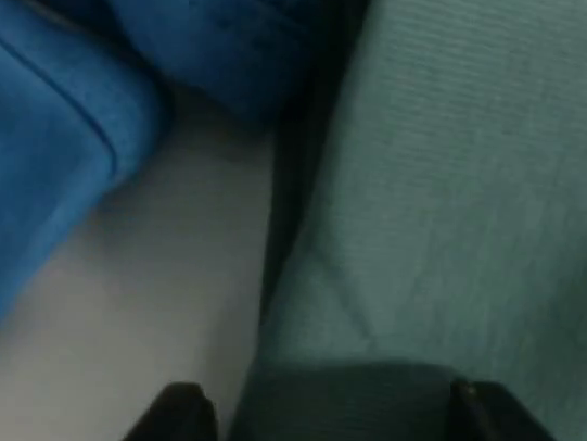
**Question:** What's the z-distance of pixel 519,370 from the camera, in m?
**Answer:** 0.118 m.

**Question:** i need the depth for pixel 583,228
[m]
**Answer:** 0.117 m.

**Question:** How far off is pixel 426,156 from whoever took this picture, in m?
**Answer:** 0.111 m.

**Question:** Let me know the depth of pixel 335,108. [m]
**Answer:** 0.119 m.

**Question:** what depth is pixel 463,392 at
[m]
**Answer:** 0.112 m.

